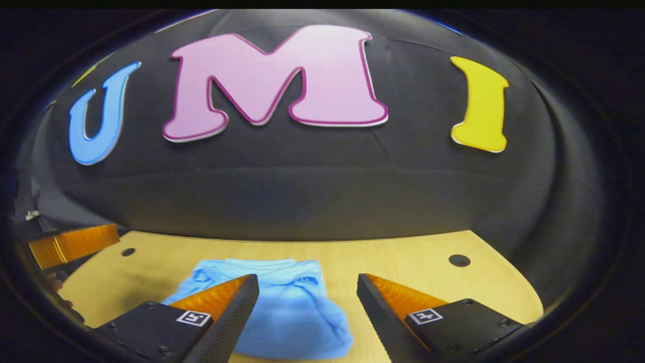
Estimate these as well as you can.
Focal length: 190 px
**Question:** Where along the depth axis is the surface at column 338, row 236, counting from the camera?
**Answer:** 42.4 cm

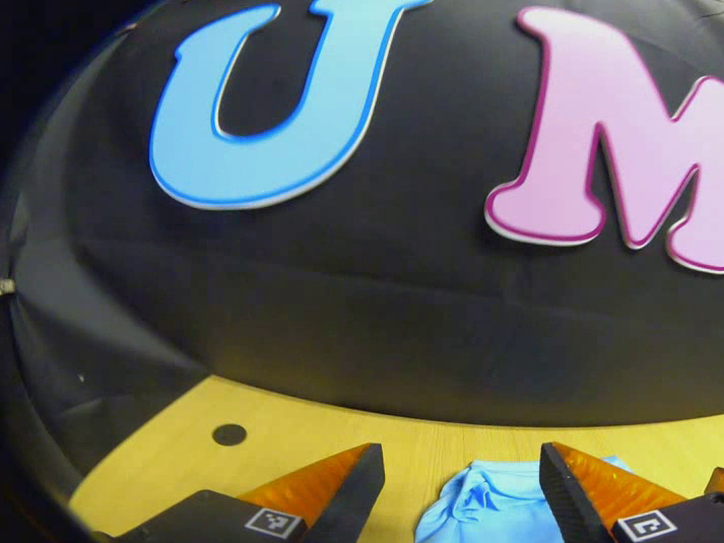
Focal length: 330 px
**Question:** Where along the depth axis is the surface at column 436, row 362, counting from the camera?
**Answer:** 34.9 cm

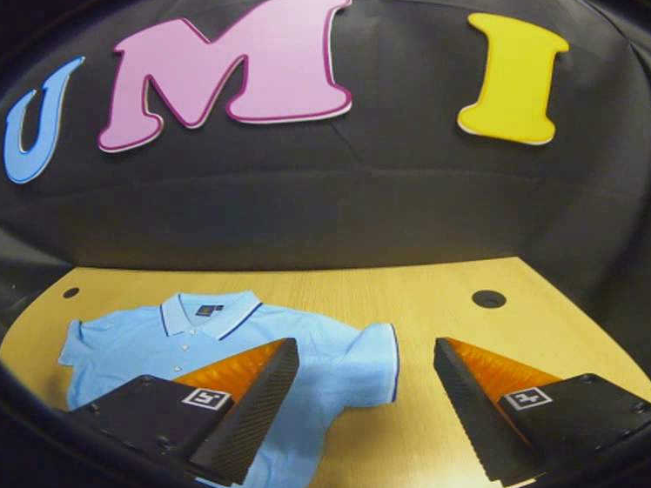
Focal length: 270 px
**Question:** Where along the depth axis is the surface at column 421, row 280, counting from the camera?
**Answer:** 40.1 cm

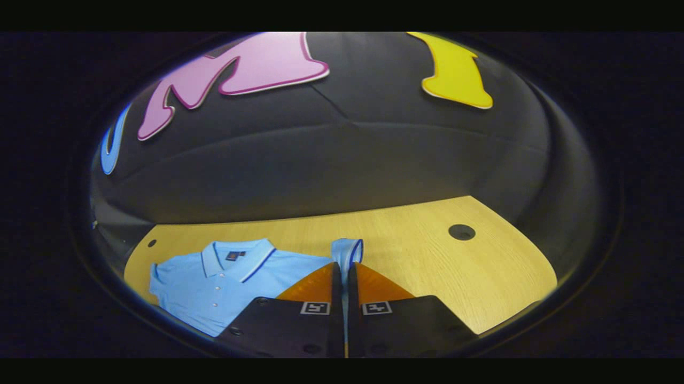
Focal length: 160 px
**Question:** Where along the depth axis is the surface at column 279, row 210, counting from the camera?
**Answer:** 33.0 cm

